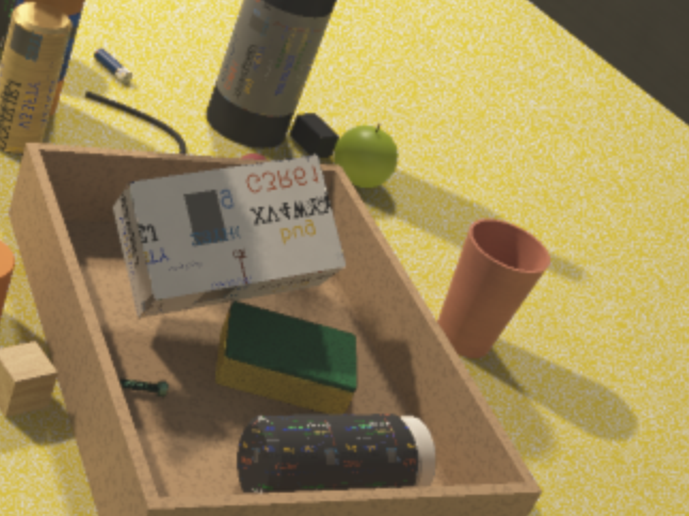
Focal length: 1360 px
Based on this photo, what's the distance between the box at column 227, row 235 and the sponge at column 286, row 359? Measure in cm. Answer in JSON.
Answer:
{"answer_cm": 10.9}
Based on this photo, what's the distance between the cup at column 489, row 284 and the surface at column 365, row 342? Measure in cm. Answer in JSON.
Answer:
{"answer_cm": 11.7}
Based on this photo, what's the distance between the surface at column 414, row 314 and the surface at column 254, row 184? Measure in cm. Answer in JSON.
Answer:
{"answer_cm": 17.5}
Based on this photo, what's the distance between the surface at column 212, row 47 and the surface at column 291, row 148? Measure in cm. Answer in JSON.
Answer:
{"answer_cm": 19.8}
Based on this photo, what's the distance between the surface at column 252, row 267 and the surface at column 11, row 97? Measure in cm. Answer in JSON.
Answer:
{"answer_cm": 30.8}
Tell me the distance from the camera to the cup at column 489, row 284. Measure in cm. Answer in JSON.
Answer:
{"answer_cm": 116.6}
